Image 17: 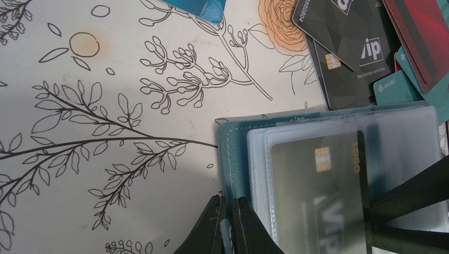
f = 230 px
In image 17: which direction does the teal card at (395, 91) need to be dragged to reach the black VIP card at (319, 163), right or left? left
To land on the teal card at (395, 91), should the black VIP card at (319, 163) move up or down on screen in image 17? up
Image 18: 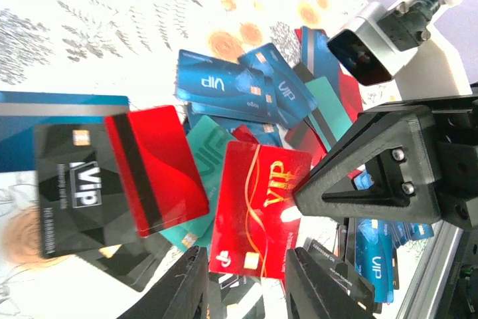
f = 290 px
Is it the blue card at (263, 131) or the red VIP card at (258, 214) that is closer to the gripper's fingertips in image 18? the red VIP card
